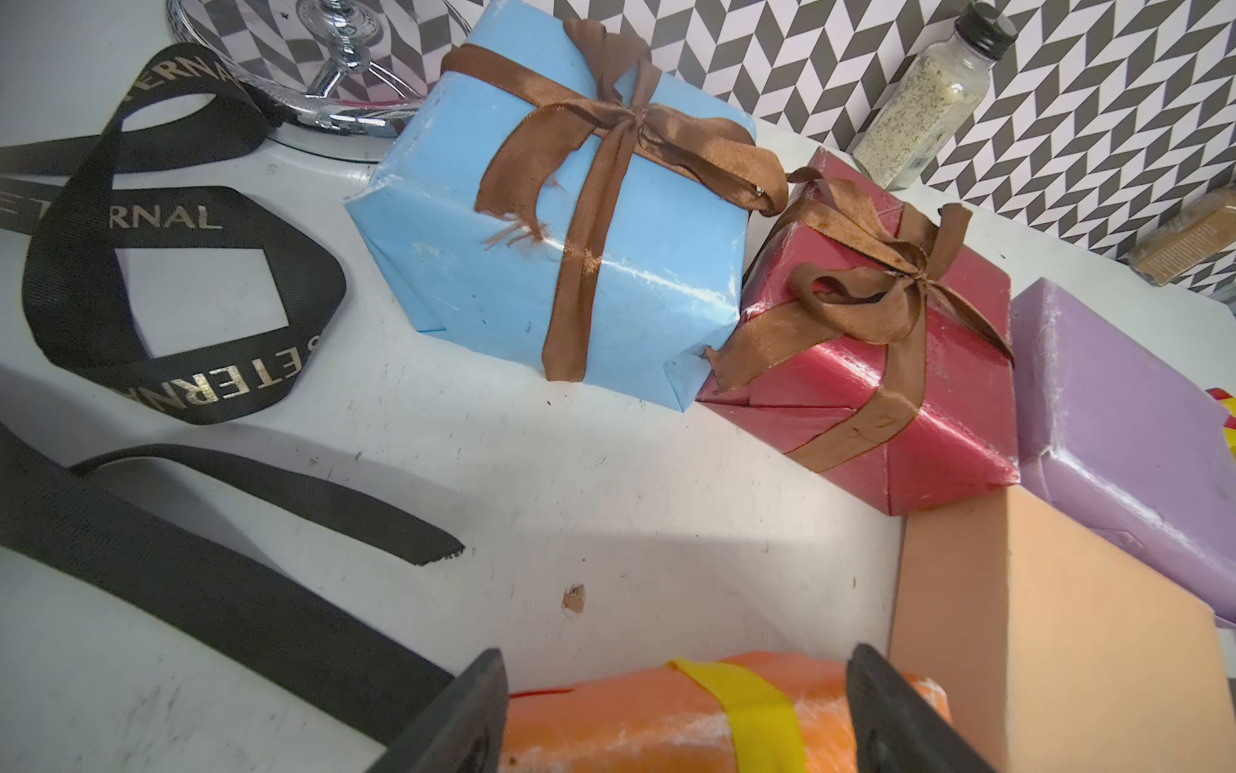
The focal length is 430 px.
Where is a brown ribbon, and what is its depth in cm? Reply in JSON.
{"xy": [873, 304], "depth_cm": 18.5}
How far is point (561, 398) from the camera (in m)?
0.217
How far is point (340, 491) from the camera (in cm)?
16.8
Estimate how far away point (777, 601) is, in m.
0.208
